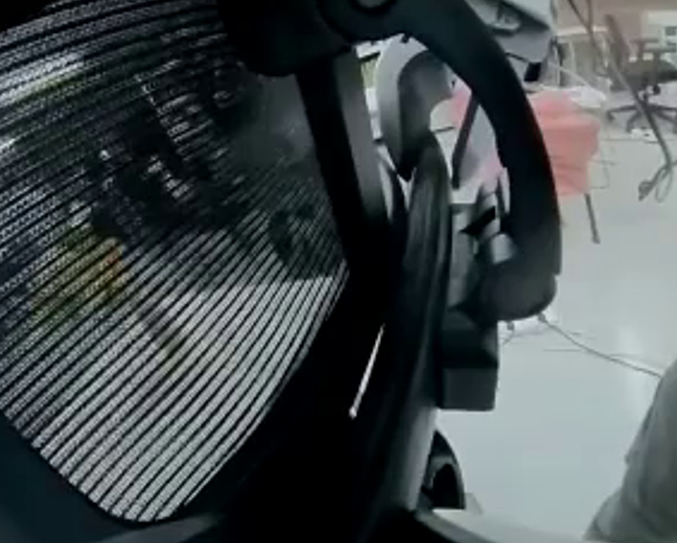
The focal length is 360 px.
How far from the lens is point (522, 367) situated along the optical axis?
3.986ft

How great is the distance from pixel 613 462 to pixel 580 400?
0.238m

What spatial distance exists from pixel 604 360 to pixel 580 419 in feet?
0.888

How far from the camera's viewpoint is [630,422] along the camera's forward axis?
0.905 m

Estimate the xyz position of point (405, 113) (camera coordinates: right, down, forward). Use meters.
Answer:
(0.049, -0.118, 0.262)

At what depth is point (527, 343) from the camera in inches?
50.71

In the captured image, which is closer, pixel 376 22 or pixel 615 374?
pixel 376 22

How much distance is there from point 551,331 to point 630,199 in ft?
3.753

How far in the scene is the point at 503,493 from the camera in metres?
0.888

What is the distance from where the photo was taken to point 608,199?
182.3cm

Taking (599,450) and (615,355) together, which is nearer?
(599,450)

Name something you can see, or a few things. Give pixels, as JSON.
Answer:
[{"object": "mesh", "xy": [108, 278]}]

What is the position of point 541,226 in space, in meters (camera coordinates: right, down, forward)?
(0.099, -0.024, 0.167)

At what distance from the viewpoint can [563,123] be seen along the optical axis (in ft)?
4.672

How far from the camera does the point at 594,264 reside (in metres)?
1.487

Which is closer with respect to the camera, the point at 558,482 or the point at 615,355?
the point at 558,482

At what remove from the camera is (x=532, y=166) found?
16.1 cm

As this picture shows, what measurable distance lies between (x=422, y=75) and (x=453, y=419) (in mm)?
1156
